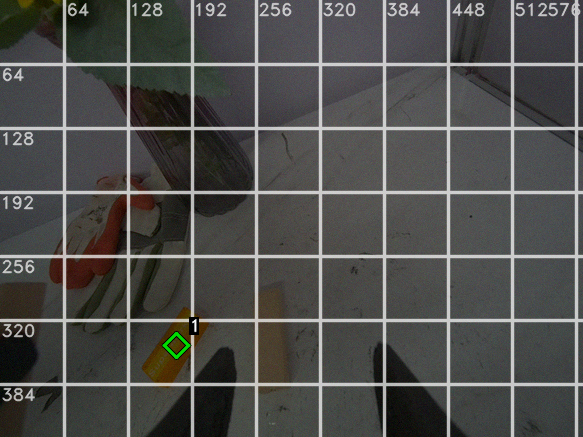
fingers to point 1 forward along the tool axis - 9.3 centimetres.
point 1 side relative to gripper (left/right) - Left.
